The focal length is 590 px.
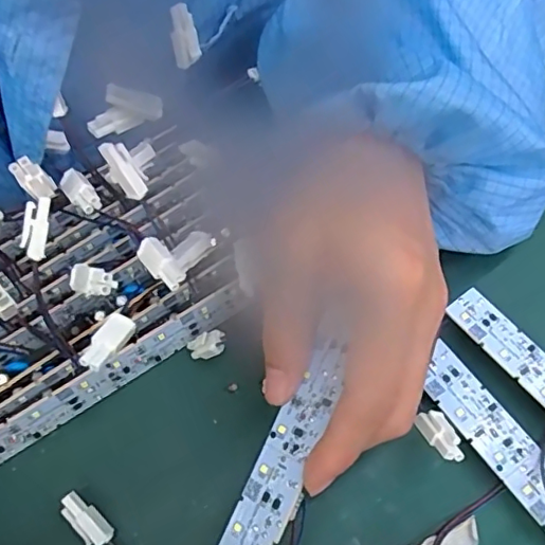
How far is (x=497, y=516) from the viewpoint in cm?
25.1

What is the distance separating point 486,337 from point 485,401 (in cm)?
2.9

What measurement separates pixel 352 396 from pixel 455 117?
112 millimetres

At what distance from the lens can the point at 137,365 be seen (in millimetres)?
280

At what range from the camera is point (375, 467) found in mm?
268

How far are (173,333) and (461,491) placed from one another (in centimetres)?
14.8

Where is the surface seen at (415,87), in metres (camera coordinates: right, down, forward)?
(0.053, -0.069, 0.222)

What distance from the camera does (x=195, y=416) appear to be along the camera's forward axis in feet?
0.920

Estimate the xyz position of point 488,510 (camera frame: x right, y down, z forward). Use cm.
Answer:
(9.2, 10.2, 25.2)

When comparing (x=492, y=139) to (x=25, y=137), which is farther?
(x=25, y=137)

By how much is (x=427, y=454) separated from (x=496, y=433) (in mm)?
32

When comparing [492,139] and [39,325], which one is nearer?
[492,139]

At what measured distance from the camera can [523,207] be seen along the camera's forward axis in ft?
0.860

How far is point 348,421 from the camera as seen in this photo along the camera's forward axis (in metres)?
0.206

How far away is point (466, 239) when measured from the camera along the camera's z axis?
0.292 meters

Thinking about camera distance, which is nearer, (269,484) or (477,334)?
(269,484)

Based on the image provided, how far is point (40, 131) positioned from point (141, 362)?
0.116 metres

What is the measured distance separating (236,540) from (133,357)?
95 mm

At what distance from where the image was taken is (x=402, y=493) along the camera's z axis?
261 mm

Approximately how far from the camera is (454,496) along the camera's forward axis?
0.258 metres

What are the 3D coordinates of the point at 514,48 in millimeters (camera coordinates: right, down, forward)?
(126, -117, 310)
